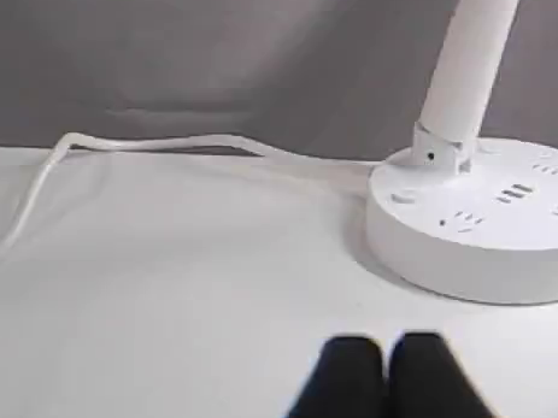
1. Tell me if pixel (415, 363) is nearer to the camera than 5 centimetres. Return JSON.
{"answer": false}
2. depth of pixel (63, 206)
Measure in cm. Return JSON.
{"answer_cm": 65.4}
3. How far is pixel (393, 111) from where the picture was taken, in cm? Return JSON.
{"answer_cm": 139.2}
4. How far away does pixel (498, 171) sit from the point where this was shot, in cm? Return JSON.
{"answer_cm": 61.5}
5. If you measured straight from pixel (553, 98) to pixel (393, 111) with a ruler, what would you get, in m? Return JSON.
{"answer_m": 0.230}
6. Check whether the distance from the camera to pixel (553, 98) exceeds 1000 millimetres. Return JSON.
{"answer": true}
